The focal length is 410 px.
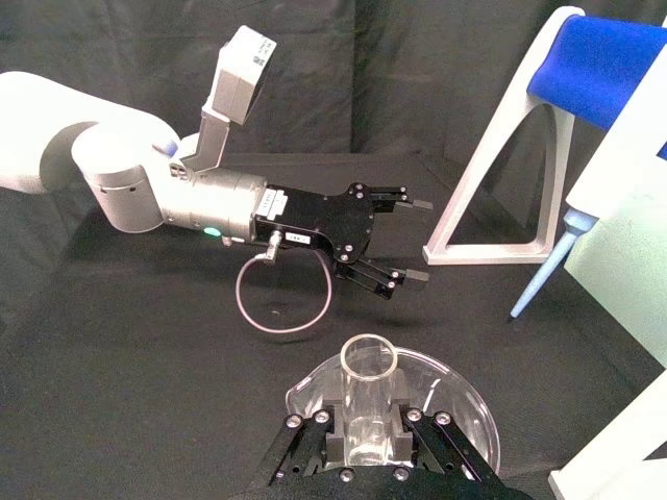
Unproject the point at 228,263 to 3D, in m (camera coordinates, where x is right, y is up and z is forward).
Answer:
(-0.119, -0.014, 0.472)

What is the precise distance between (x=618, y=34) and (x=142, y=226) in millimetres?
411

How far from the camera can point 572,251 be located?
0.882 metres

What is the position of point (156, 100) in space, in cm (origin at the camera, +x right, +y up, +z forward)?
(-29.9, 25.6, 69.4)

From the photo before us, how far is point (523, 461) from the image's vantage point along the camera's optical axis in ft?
0.994

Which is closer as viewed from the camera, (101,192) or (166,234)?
(101,192)

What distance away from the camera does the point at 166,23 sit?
62.7 centimetres

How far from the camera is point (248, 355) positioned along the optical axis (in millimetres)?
364

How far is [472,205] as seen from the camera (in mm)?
627

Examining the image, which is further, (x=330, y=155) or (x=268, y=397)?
(x=330, y=155)

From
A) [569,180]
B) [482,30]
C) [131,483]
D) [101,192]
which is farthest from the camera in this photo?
[569,180]

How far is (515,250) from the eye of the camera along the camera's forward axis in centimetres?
51.7

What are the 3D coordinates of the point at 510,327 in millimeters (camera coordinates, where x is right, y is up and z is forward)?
(182, -79, 419)

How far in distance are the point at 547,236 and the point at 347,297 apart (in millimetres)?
261

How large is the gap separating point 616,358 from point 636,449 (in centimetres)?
18.3

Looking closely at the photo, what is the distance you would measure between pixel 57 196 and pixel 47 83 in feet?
1.654

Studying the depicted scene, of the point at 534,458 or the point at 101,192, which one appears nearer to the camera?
the point at 534,458

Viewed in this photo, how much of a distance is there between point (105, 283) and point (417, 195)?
450 mm

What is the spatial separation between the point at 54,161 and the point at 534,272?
0.517 meters

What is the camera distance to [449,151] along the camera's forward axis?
2.639 ft

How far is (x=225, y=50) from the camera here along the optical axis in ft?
0.770

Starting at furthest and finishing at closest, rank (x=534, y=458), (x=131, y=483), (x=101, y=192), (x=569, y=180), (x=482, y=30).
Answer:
1. (x=569, y=180)
2. (x=482, y=30)
3. (x=101, y=192)
4. (x=534, y=458)
5. (x=131, y=483)

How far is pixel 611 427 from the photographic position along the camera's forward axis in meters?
0.251
